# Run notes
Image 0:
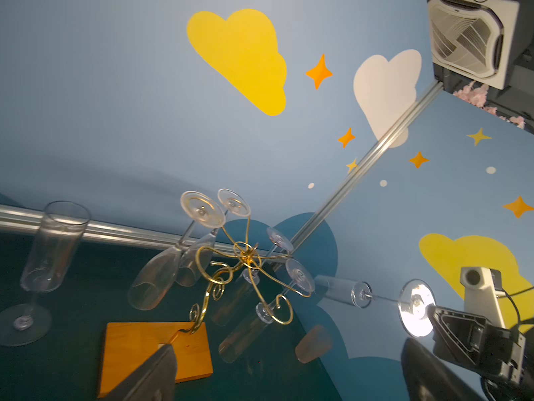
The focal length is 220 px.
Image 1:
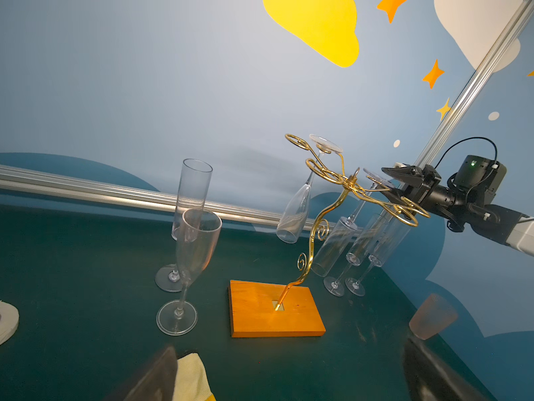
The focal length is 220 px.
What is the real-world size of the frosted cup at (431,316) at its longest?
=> 12.8 centimeters
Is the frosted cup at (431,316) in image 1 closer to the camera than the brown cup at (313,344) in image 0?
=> yes
